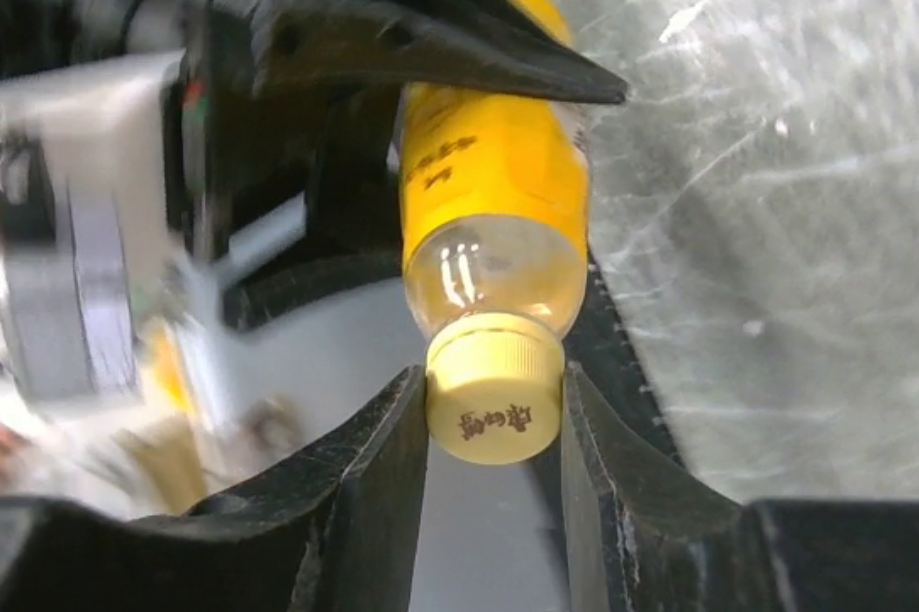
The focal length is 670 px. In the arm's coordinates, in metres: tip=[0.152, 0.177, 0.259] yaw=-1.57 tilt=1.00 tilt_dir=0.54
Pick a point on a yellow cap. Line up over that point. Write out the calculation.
Yellow cap: at (495, 365)
Where the gripper would land: (493, 384)
Gap right in the image ≈ 0.009 m
Gap up in the image ≈ 0.007 m
Image right, in the arm's axes = (cos(yaw), sin(yaw)) = (cos(-1.57), sin(-1.57)) = (0.001, -1.000)
Image up, in the arm's axes = (-sin(yaw), cos(yaw)) = (1.000, 0.001)
Move = gap right × image right + gap up × image up = 0.009 × (0.001, -1.000) + 0.007 × (1.000, 0.001) = (0.007, -0.009) m
Target = tip + move = (0.152, 0.177) + (0.007, -0.009) = (0.159, 0.168) m
Distance to move = √(0.007² + (-0.009)²) = 0.011 m
Lined up before the move (within 0.02 m)? 0.011 < 0.02, so yes
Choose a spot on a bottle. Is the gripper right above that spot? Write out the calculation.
Bottle: at (492, 161)
Where the gripper would land: (493, 384)
Gap right in the image ≈ -0.023 m
Gap up in the image ≈ 0.054 m
Image right, in the arm's axes = (cos(yaw), sin(yaw)) = (cos(-1.57), sin(-1.57)) = (0.001, -1.000)
Image up, in the arm's axes = (-sin(yaw), cos(yaw)) = (1.000, 0.001)
Move = gap right × image right + gap up × image up = -0.023 × (0.001, -1.000) + 0.054 × (1.000, 0.001) = (0.054, 0.023) m
Target = tip + move = (0.152, 0.177) + (0.054, 0.023) = (0.206, 0.200) m
Distance to move = √(0.054² + 0.023²) = 0.059 m
Lined up (within 0.02 m)? 0.059 ≥ 0.02, so no
